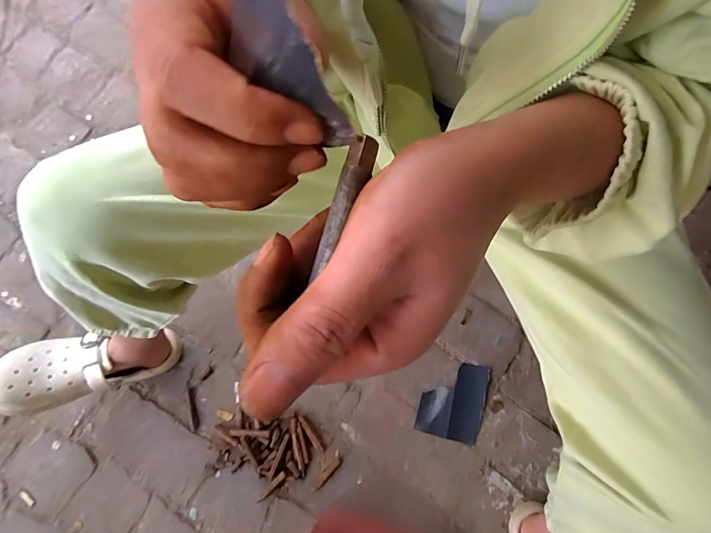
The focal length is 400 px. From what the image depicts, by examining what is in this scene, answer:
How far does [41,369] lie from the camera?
658 millimetres

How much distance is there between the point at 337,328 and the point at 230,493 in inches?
29.62

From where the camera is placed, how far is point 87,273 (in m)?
0.39

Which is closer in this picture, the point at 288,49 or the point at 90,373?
the point at 288,49

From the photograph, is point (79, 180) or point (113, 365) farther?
point (113, 365)

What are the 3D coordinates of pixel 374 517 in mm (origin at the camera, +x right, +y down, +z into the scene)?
(37, 428, 679)

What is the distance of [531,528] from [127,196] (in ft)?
2.26

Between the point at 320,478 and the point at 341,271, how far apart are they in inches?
27.81

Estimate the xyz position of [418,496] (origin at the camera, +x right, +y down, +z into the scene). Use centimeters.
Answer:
(11.5, 40.6, 69.4)

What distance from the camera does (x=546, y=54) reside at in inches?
7.36

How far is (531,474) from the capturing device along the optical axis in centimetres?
67.3

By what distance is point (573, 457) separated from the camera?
13.37 inches

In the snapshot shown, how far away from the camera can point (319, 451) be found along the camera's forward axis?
0.73 metres

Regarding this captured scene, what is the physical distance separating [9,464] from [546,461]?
3.170ft

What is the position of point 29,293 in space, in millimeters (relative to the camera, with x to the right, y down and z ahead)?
(-634, 54, 865)

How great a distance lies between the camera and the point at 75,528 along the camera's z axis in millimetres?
753

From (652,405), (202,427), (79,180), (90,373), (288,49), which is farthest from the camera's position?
(202,427)

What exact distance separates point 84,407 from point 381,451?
1.825ft

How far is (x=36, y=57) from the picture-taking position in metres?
0.98

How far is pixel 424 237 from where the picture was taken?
0.400 feet

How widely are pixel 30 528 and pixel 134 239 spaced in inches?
28.00

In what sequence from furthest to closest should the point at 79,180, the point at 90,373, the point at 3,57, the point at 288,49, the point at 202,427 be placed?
the point at 3,57 > the point at 202,427 > the point at 90,373 > the point at 79,180 > the point at 288,49

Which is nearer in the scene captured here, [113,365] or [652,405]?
[652,405]
